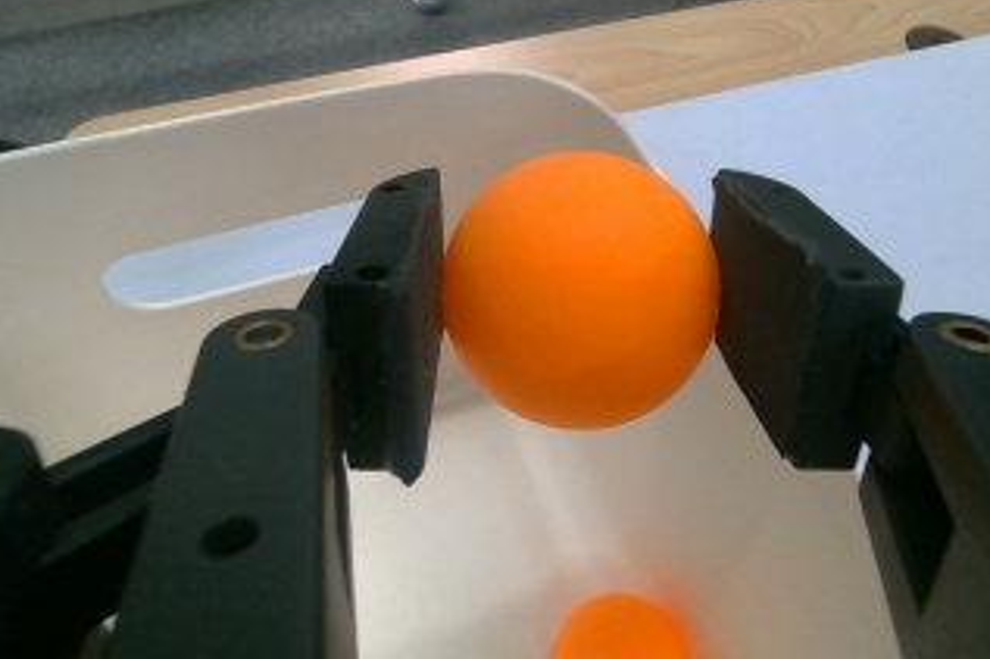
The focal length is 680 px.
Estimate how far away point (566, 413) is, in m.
0.105
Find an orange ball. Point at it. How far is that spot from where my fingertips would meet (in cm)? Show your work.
Where the fingertips would meet: pixel (563, 255), depth ≈ 10.8 cm
Orange ball: pixel (619, 626), depth ≈ 21.2 cm
Forward = object depth - fingertip depth = 21.2 - 10.8 = 10.4 cm
Right of the fingertips ≈ 2.2 cm
Down from the fingertips ≈ 11.2 cm
Total distance = √(forward² + right² + down²) = √(10.4² + 2.2² + 11.2²) = 15.4 cm
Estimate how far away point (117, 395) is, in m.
0.205
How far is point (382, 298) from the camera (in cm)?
7.9
